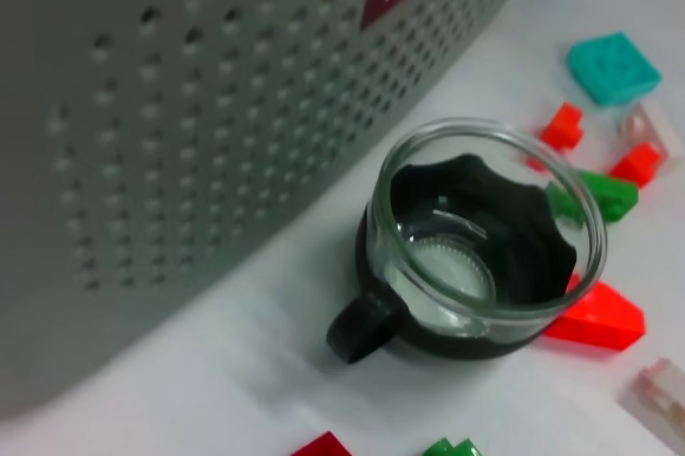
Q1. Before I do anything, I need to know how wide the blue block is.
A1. Around 1.4 inches

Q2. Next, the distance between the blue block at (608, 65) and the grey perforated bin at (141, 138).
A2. Around 10.1 inches

